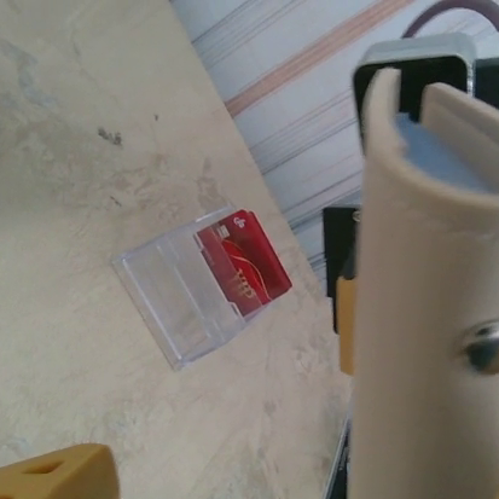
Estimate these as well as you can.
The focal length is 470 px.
How far does the hand need to go straight ahead to be even with the glossy red card at <248, 270>?
Roughly 34.0 centimetres
Do you need to move left to be aligned with the glossy red card at <248, 270>?
Yes
